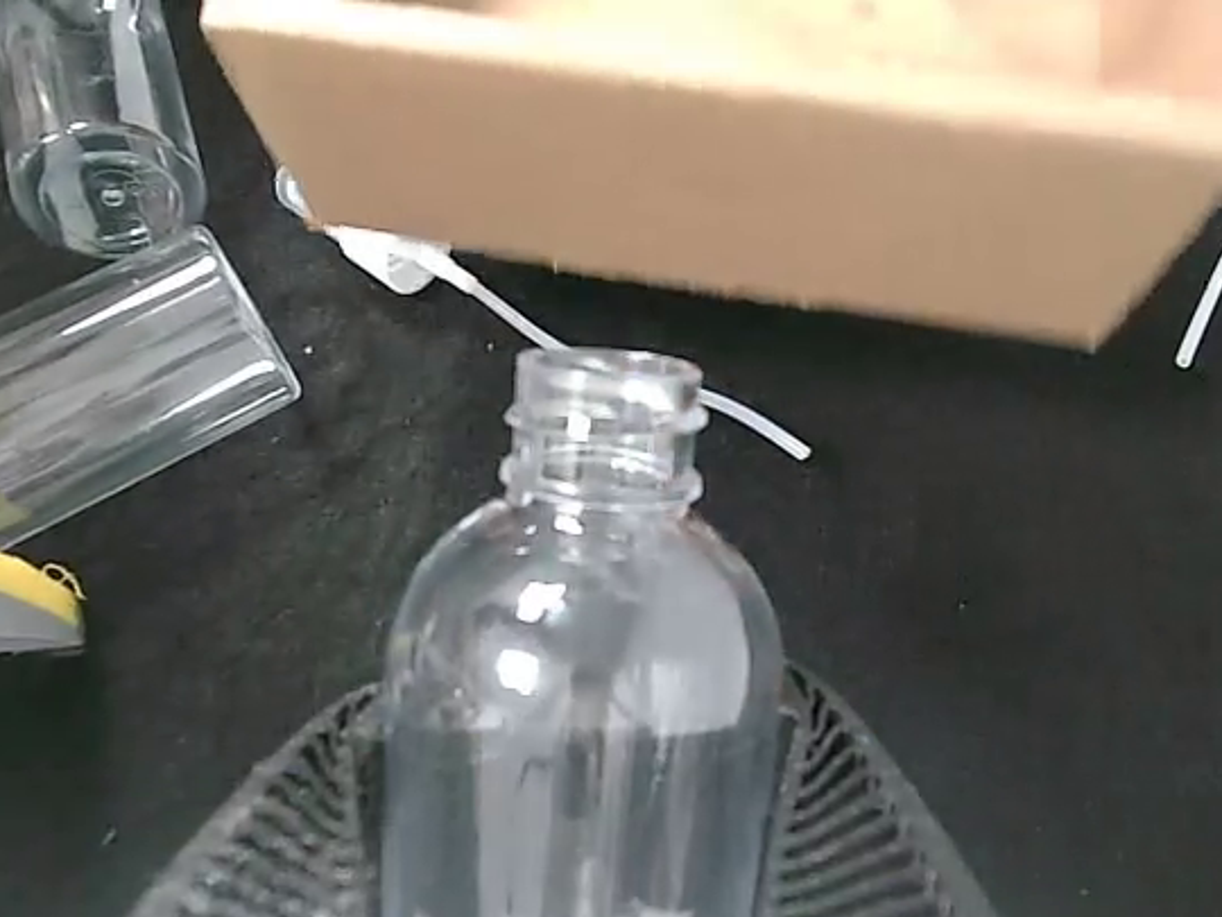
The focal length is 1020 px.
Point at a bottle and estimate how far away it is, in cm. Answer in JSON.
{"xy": [102, 164], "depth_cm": 23.5}
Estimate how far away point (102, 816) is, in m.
0.206
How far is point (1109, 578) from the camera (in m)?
0.222
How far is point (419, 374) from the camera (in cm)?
23.7
